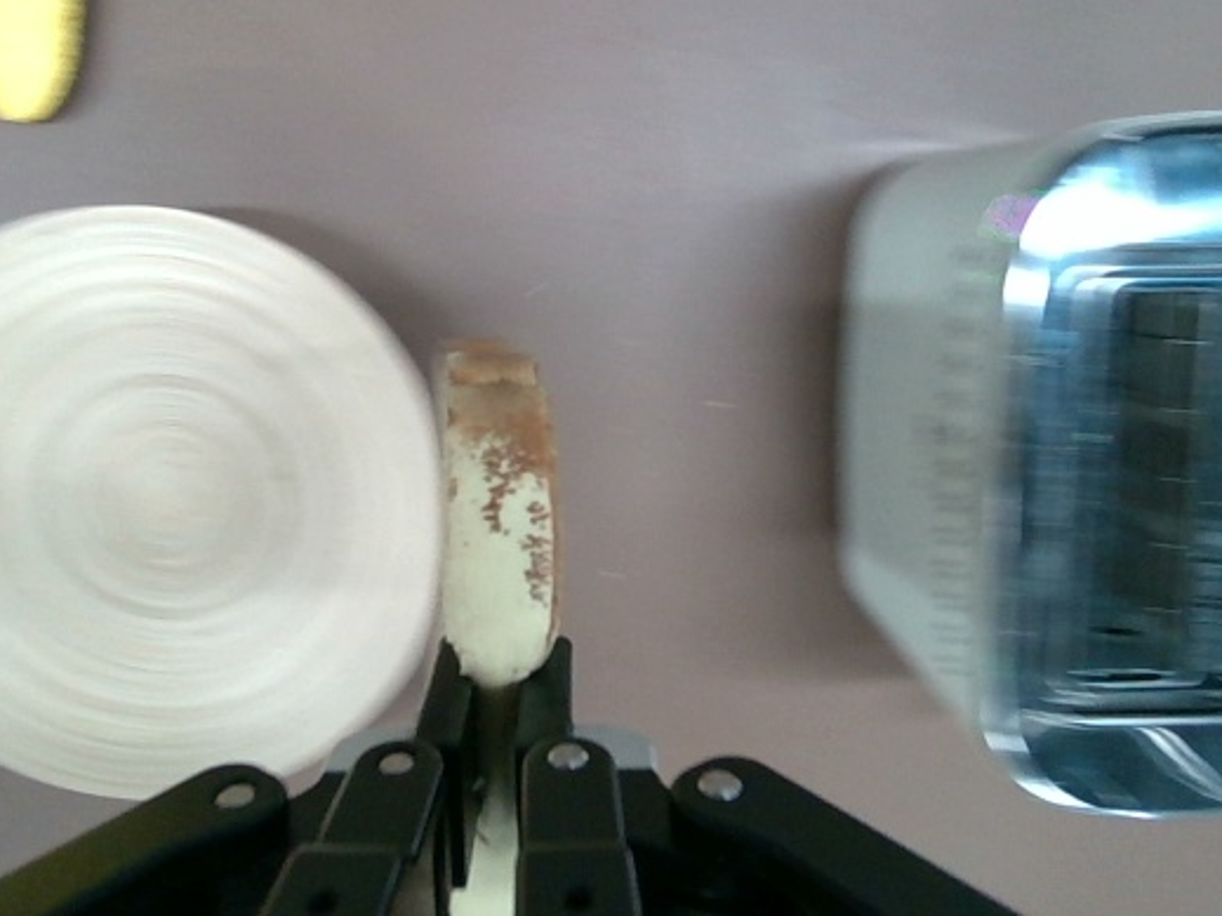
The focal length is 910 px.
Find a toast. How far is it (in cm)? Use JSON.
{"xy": [500, 519], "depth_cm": 14.1}
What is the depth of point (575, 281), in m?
0.475
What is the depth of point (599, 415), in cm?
48.5
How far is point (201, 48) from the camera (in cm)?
45.4
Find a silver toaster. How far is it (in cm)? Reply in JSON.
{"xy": [1124, 469], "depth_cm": 31.7}
